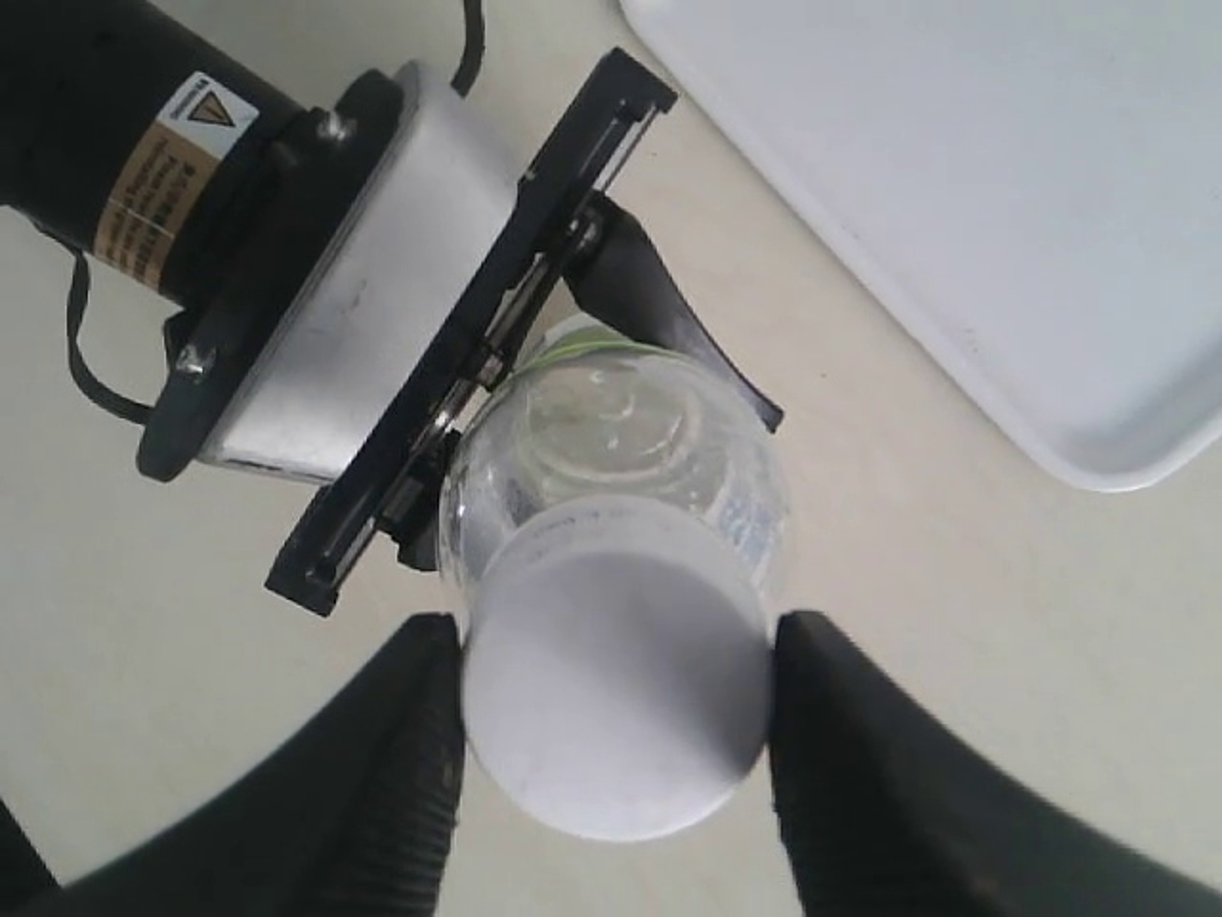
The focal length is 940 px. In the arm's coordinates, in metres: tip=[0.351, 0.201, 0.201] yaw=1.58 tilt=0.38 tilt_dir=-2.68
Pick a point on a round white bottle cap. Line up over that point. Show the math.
Round white bottle cap: at (615, 698)
Spot straight below the gripper: (620, 683)
Offset right in the image ≈ 0.000 m
Offset up in the image ≈ 0.001 m
Image right, in the arm's axes = (cos(yaw), sin(yaw)) = (cos(1.58), sin(1.58)) = (-0.009, 1.000)
Image up, in the arm's axes = (-sin(yaw), cos(yaw)) = (-1.000, -0.009)
Move = offset right × image right + offset up × image up = 0.000 × (-0.009, 1.000) + 0.001 × (-1.000, -0.009) = (-0.001, 0.000) m
New position = tip + move = (0.351, 0.201) + (-0.001, 0.000) = (0.350, 0.201) m
Distance to move = √((-0.001)² + 0.000²) = 0.001 m
Lined up already (within 0.02 m)? 0.001 < 0.02, so yes
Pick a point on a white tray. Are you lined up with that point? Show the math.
White tray: at (993, 213)
Spot straight below the gripper: (620, 683)
Offset right in the image ≈ 0.096 m
Offset up in the image ≈ 0.103 m
Image right, in the arm's axes = (cos(yaw), sin(yaw)) = (cos(1.58), sin(1.58)) = (-0.009, 1.000)
Image up, in the arm's axes = (-sin(yaw), cos(yaw)) = (-1.000, -0.009)
Move = offset right × image right + offset up × image up = 0.096 × (-0.009, 1.000) + 0.103 × (-1.000, -0.009) = (-0.104, 0.095) m
New position = tip + move = (0.351, 0.201) + (-0.104, 0.095) = (0.247, 0.296) m
Distance to move = √((-0.104)² + 0.095²) = 0.141 m
Lined up (within 0.02 m)? 0.141 ≥ 0.02, so no
